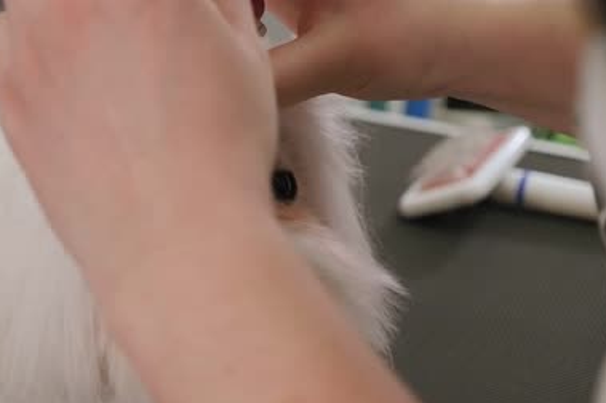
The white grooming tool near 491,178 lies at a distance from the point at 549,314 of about 9.8cm.
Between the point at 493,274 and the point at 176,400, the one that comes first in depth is the point at 176,400.
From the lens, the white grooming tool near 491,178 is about 67.5cm away.
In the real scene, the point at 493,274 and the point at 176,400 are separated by 35.9cm, point to point.
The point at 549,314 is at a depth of 60.3cm.
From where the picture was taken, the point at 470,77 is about 45.6cm away.
